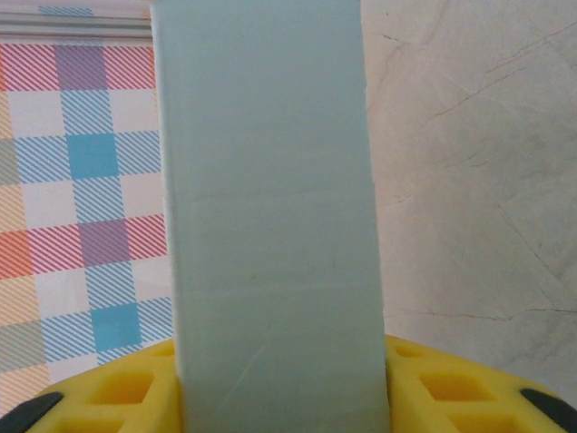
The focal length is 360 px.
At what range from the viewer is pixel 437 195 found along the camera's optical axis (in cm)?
22.3

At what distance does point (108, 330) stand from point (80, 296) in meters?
0.089

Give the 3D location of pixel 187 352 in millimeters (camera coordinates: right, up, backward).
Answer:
(-19, -26, -68)

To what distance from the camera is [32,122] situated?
2.185ft

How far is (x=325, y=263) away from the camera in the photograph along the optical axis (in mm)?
70

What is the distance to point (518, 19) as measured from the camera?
162 mm

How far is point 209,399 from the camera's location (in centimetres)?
6.8

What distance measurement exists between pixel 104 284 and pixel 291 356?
743 mm

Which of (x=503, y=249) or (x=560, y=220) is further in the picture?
(x=503, y=249)

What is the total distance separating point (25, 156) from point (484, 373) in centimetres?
81.2

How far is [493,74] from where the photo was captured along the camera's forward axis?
0.176 m

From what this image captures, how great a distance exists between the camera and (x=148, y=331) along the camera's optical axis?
2.402ft

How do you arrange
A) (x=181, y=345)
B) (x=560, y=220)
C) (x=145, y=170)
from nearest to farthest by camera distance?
(x=181, y=345) → (x=560, y=220) → (x=145, y=170)

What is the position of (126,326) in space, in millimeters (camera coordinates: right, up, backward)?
(-331, -224, -718)

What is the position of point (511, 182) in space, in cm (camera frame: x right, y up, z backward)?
(10.9, 1.6, -17.5)

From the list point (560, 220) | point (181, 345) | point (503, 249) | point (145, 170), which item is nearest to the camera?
point (181, 345)

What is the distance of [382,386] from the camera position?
0.235 ft

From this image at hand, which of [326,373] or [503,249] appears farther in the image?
[503,249]

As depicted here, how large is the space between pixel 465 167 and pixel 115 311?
715 mm

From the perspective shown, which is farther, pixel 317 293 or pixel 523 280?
pixel 523 280

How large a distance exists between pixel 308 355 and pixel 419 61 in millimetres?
213

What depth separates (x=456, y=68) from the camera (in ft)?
0.648
